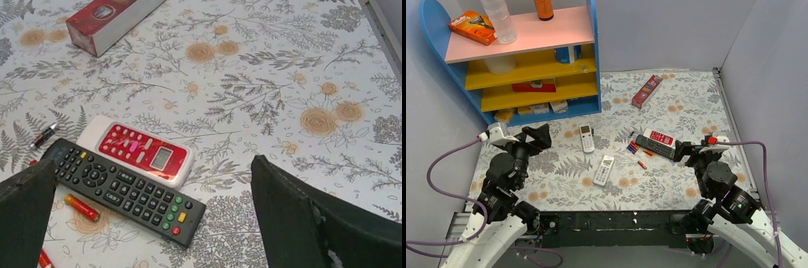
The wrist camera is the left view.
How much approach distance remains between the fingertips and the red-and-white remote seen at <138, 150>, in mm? about 150 mm
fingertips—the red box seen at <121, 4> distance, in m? about 0.418 m
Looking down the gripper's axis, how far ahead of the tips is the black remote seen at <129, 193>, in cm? about 9.7 cm
